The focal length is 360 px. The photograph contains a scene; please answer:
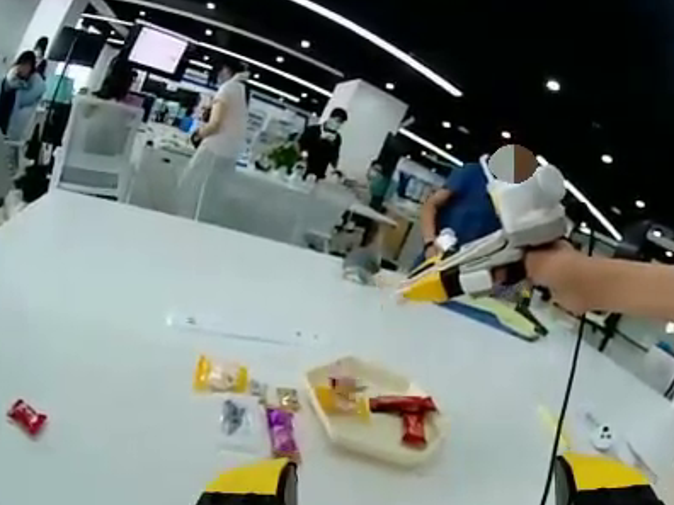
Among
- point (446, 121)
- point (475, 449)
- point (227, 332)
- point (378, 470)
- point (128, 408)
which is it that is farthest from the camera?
point (446, 121)

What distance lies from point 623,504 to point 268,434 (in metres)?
0.372

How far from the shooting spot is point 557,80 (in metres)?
3.021

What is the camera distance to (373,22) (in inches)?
143.28

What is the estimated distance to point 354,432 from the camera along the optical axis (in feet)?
1.379

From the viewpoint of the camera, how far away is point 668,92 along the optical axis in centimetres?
195.1

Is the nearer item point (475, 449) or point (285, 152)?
point (475, 449)

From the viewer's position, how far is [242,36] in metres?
5.232

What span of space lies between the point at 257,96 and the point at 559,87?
4.719 m

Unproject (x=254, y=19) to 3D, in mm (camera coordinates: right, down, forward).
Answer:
(-1458, -3530, 4598)

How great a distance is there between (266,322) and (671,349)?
572.5 cm

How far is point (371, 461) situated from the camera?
1.254 ft

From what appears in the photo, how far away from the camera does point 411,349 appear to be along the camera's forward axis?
0.750 m

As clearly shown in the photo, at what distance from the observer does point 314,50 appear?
5.165 m

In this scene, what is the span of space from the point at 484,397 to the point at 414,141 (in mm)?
5415

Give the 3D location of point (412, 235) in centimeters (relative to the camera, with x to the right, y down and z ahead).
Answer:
(101.3, -23.5, 480.2)

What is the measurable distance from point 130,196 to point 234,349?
1.761 m

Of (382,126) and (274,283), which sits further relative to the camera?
(382,126)

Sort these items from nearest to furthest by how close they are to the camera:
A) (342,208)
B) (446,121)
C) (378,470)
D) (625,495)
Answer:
(625,495)
(378,470)
(342,208)
(446,121)

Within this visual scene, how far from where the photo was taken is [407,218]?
4.831 metres

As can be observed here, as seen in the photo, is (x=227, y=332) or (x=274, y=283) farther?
(x=274, y=283)

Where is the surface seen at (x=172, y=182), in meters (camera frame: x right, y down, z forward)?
(-1.204, -0.516, 2.394)

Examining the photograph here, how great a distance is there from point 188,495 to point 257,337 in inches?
13.12
